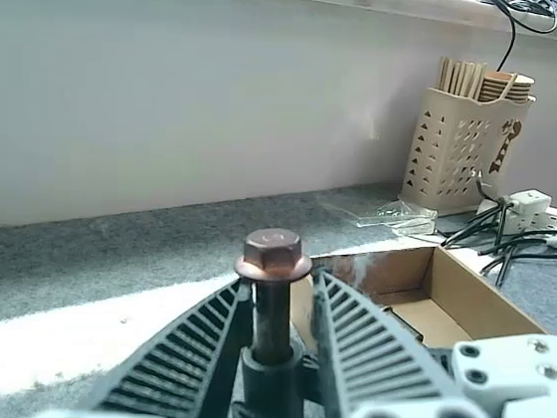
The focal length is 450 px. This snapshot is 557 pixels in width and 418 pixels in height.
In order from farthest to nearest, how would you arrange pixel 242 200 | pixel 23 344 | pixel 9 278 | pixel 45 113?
pixel 242 200 → pixel 45 113 → pixel 9 278 → pixel 23 344

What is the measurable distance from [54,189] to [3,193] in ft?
0.14

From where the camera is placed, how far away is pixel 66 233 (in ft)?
1.45

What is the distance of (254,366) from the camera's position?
0.422 feet

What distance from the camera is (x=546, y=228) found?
59.3 centimetres

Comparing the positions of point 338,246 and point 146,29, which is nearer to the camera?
point 146,29

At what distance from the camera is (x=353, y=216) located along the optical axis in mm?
570

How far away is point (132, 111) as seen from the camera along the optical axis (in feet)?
1.49

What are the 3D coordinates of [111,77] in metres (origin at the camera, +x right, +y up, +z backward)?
(-0.159, 0.126, -0.431)

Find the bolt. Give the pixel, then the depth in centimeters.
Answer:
(273, 256), 11.5 centimeters

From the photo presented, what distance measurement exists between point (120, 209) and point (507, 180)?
67.8 centimetres

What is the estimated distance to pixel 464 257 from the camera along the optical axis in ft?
1.69

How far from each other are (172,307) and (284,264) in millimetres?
270

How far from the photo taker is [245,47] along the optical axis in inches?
19.08

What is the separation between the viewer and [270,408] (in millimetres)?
137

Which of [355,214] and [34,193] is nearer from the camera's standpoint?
[34,193]

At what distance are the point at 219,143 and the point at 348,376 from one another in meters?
0.46

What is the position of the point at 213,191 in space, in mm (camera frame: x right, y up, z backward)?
(-79, 21, -544)
